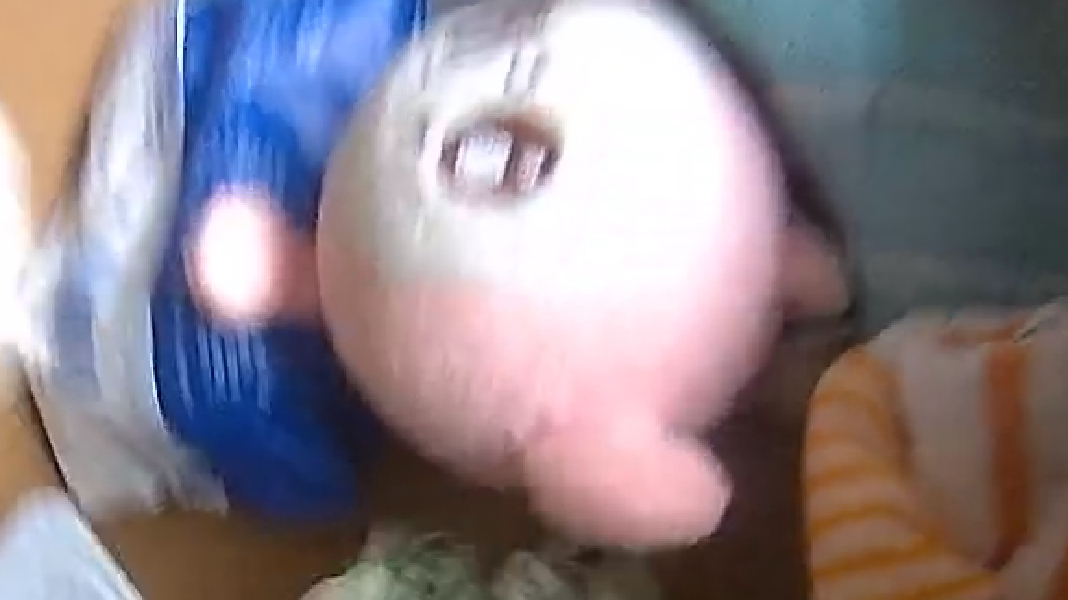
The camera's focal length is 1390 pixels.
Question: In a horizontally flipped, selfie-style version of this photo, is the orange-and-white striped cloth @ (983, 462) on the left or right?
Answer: Left

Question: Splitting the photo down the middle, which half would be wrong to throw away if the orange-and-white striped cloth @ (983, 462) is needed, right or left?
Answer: Right

